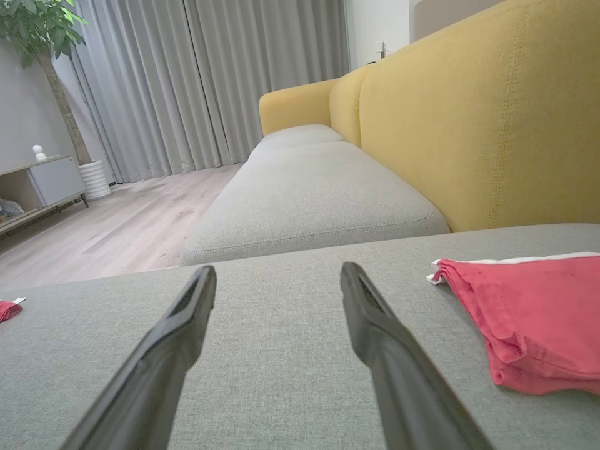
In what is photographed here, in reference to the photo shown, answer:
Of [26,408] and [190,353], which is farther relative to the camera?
[26,408]

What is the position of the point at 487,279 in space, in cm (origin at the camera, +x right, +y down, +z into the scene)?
(14.9, 4.4, 25.4)

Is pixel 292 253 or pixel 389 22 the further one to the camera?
pixel 389 22

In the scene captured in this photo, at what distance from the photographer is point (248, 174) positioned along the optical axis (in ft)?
3.498

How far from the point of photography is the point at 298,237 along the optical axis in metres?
0.601

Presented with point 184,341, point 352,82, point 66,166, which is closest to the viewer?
point 184,341

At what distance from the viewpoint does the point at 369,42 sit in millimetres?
2349

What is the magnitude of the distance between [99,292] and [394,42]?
1.975 meters

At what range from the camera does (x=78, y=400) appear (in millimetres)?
225

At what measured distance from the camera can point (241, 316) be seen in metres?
0.300

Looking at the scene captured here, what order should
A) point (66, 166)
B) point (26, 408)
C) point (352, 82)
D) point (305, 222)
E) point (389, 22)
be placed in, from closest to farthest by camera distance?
1. point (26, 408)
2. point (305, 222)
3. point (352, 82)
4. point (389, 22)
5. point (66, 166)

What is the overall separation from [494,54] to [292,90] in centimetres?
236.8

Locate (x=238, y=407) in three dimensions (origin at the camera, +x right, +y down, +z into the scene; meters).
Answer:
(-0.043, 0.129, 0.205)

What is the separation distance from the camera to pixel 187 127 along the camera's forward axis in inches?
136.82

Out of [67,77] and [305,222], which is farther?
[67,77]

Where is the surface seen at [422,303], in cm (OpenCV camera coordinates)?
(11.2, 7.3, 29.0)

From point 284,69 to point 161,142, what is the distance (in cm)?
158.5

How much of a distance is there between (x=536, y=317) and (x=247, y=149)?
357.9 cm

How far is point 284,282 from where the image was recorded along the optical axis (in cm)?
35.9

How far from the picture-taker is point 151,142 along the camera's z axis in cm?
351.3

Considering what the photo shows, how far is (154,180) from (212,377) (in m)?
3.645

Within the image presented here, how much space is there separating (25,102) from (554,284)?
3.660 m

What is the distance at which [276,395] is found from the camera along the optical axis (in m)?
0.211
